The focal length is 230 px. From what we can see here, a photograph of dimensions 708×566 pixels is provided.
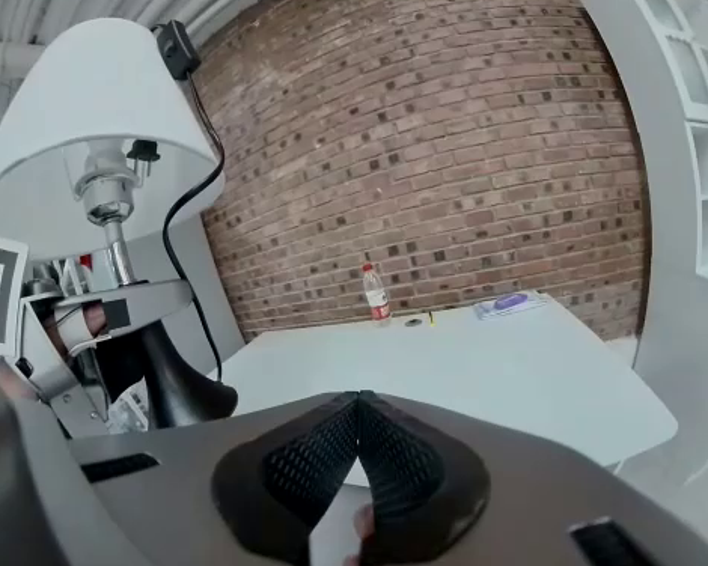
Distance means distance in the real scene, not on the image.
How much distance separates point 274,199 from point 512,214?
100.9 cm

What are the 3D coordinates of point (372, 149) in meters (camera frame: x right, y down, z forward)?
(0.072, -0.520, 0.812)

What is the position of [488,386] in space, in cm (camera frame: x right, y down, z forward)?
(26.6, 20.6, 39.1)

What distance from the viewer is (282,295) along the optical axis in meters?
1.154

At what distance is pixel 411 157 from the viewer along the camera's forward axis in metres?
0.778

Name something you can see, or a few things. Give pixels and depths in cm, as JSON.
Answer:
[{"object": "brick wall", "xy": [449, 119], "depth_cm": 69.2}, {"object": "small bottle", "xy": [374, 291], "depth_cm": 74.9}]

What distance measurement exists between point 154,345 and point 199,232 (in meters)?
1.197

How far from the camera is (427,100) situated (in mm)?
692

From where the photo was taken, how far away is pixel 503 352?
1.517ft

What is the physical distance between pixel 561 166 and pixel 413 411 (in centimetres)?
102.8

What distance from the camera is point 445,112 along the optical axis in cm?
68.8

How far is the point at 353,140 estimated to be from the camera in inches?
32.37

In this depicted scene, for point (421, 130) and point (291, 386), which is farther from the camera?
point (421, 130)

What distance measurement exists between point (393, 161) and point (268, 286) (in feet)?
2.796

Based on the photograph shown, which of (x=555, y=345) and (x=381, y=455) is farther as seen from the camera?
(x=555, y=345)

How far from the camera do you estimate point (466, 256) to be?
82.5 cm

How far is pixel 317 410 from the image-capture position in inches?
3.55

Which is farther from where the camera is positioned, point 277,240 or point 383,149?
point 277,240
